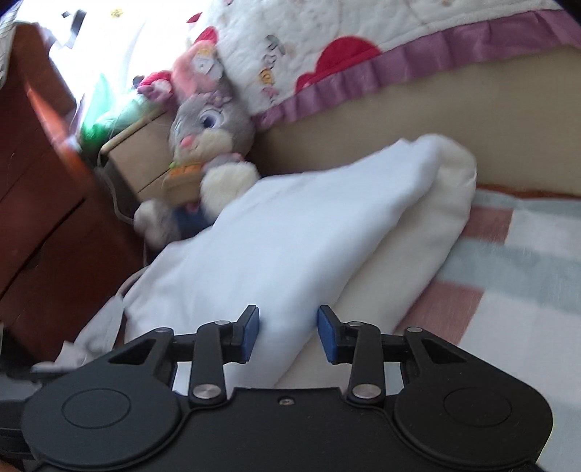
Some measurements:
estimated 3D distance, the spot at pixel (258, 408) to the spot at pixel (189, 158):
573 millimetres
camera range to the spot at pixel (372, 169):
246 millimetres
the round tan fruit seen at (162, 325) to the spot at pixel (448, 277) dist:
Round tan fruit not visible
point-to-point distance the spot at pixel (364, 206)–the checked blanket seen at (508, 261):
150 millimetres
